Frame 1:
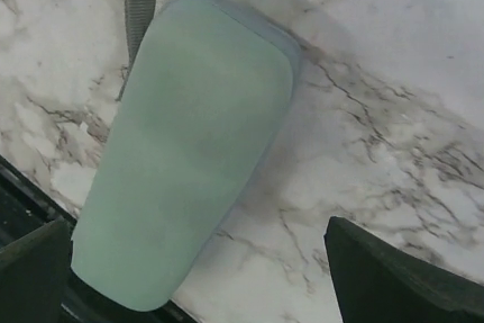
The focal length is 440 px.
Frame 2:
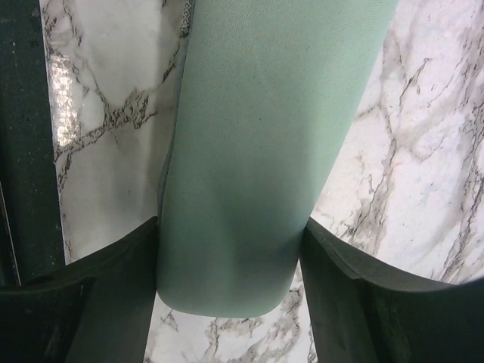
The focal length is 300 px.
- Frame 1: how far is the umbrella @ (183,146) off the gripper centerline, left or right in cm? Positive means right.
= -0.7
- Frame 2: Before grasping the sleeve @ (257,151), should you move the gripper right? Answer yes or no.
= yes
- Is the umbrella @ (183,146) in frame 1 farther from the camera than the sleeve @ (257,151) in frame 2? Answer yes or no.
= yes
